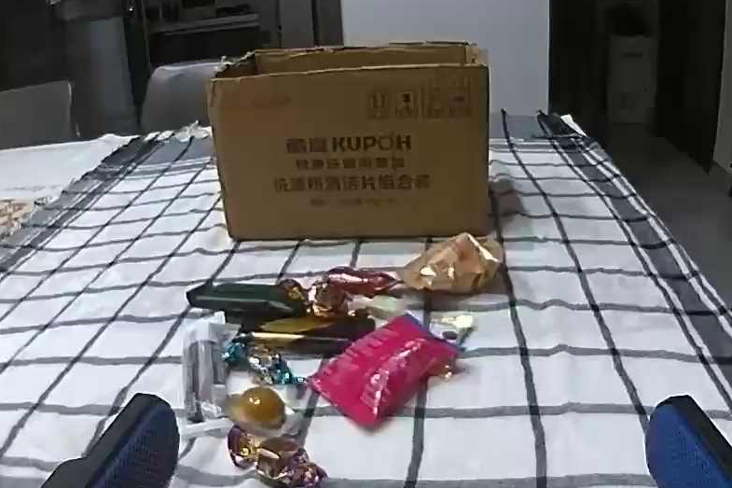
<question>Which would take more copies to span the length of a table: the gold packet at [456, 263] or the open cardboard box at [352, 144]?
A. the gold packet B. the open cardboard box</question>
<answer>A</answer>
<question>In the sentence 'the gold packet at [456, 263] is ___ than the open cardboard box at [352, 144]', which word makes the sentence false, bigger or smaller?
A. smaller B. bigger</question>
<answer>B</answer>
